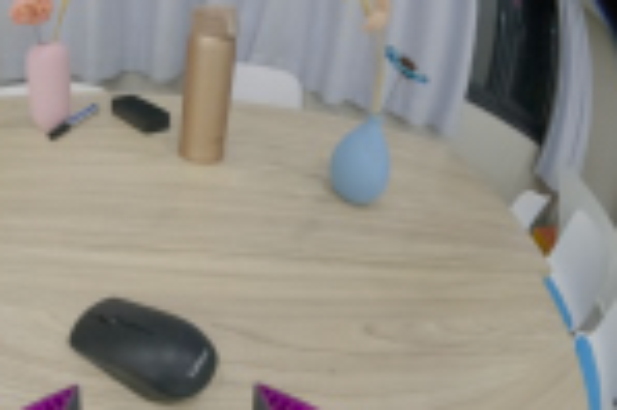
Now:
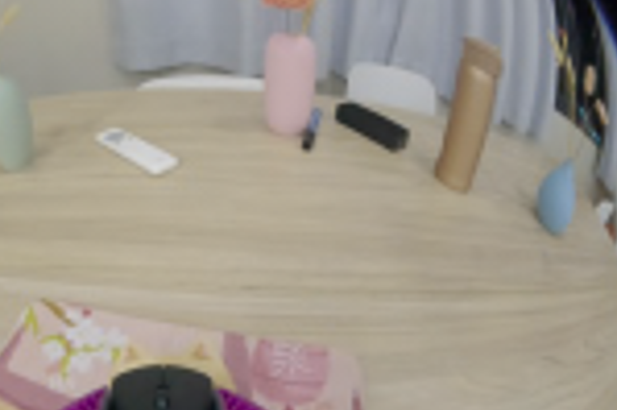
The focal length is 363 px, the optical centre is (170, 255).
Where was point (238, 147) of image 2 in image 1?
[1, 140]
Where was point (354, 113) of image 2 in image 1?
[127, 105]
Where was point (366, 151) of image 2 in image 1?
[116, 136]
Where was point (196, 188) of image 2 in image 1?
out of view
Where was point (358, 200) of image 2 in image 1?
[61, 174]
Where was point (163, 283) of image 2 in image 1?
out of view
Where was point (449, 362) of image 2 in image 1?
[41, 297]
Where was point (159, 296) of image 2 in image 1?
out of view
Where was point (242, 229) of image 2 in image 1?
out of view
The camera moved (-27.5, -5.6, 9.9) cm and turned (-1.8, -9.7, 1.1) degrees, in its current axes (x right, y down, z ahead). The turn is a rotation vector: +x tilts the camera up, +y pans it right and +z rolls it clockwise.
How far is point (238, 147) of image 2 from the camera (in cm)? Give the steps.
Match in image 1: (1, 140)
Lens distortion: too large to triangulate
Depth ≈ 45.5 cm
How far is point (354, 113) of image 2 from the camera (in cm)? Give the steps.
Match in image 1: (127, 105)
Lens distortion: too large to triangulate
Depth ≈ 48.6 cm
